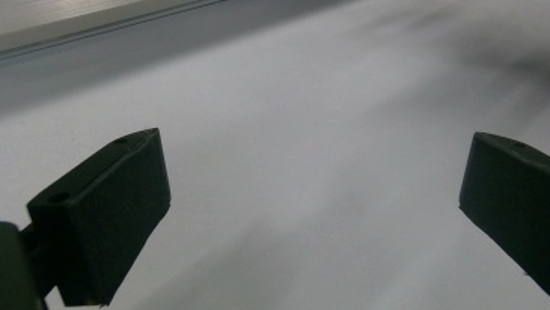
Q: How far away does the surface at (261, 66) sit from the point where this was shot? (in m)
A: 0.209 m
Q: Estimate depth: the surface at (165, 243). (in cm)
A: 13.5 cm
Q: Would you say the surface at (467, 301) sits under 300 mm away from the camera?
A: Yes
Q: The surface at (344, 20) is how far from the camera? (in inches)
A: 10.0 in
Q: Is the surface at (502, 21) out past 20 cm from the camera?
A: Yes
